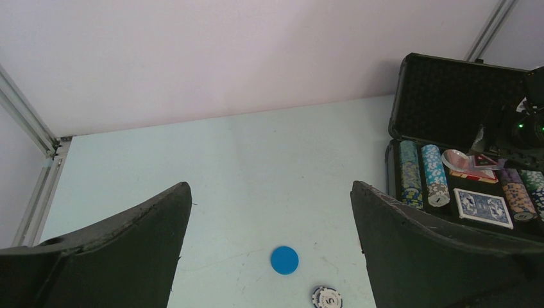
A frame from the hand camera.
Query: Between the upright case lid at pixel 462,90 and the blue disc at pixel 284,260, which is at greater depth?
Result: upright case lid
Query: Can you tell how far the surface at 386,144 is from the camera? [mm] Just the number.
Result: 710
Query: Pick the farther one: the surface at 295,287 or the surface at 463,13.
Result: surface at 463,13
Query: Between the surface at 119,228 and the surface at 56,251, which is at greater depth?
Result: surface at 119,228
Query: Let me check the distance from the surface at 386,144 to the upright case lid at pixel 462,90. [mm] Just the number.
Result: 205
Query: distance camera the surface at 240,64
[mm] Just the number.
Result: 663
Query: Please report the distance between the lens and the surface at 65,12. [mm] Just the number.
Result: 502
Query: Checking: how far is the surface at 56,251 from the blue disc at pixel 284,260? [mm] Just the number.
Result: 471
